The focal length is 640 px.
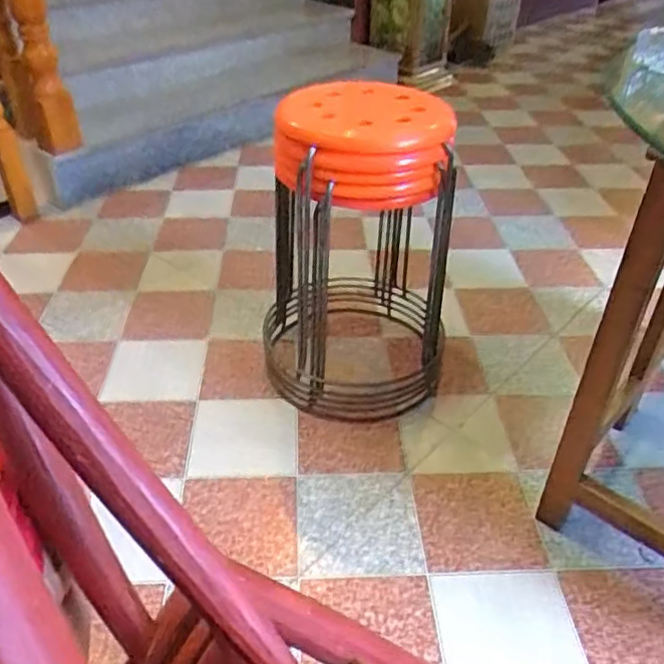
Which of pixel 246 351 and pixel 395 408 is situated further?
pixel 246 351

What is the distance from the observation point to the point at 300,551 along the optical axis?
972 millimetres

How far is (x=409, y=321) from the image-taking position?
55.79 inches

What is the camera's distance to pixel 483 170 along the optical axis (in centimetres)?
211.5

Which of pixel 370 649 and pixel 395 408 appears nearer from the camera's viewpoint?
pixel 370 649

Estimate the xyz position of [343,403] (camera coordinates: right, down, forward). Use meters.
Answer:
(0.021, 0.132, 1.179)

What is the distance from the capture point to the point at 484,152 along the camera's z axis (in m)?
2.317

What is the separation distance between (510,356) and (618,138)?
5.694 feet

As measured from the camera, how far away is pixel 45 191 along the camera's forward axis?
66.96 inches

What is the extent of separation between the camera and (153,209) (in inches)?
76.18

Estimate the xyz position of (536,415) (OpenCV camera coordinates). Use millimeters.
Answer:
(385, 158, 1207)

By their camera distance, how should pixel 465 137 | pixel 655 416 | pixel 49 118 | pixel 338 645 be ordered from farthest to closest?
pixel 465 137
pixel 49 118
pixel 655 416
pixel 338 645

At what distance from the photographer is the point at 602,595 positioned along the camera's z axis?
917mm

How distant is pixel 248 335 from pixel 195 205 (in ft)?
2.592

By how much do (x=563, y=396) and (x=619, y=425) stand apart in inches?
4.42

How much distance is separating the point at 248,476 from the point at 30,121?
3.783 ft

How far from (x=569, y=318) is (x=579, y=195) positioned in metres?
0.732

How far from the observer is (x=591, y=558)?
971 mm

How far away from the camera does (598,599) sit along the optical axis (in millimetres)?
911

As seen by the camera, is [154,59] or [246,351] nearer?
[246,351]

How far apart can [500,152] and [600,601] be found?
1740mm

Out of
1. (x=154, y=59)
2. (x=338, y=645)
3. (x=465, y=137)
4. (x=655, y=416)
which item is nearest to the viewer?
(x=338, y=645)

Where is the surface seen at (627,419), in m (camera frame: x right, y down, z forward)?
(0.555, 0.165, 1.202)
